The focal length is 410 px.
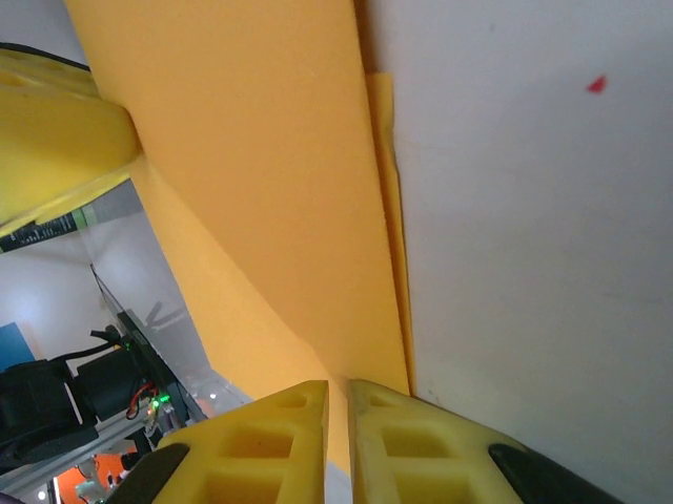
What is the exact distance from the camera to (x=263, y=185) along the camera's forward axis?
92mm

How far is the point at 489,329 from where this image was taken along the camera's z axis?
5.9cm

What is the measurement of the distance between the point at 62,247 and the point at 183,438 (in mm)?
707

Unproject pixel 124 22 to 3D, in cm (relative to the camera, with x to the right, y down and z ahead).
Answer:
(-5.5, -6.0, 10.8)

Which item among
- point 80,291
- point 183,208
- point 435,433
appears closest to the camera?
point 435,433

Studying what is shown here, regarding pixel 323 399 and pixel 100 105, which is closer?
pixel 323 399

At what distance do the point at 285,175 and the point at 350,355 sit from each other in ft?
0.137

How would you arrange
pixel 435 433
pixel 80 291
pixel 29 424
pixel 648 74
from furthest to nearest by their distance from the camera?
pixel 80 291
pixel 29 424
pixel 435 433
pixel 648 74

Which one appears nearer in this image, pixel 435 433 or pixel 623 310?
pixel 623 310

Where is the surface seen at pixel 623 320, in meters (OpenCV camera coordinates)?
(0.031, 0.007, 0.044)

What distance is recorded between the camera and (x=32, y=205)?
0.347 feet

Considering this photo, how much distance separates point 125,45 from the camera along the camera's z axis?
112 millimetres

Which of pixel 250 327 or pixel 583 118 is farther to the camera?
pixel 250 327

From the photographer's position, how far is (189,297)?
0.174 metres

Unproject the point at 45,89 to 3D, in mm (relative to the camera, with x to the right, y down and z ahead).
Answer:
(-78, -44, 110)

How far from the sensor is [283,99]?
7.4 centimetres

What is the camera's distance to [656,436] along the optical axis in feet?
0.151

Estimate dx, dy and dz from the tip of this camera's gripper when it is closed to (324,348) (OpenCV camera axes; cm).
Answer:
(-0.4, -1.0, 0.6)

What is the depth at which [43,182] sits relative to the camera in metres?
0.106

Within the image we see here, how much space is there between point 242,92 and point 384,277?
1.84 inches

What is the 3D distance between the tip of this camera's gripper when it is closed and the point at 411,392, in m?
0.020

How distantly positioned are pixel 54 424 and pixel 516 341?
435 mm

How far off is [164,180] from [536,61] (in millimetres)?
120

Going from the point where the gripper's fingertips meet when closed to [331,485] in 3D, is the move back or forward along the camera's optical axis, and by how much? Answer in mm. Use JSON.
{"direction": "forward", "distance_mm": 40}

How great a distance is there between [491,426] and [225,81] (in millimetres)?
83

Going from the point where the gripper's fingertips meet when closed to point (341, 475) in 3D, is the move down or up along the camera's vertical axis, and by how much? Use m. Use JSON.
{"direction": "down", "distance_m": 0.034}

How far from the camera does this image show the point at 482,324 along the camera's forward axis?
6.0cm
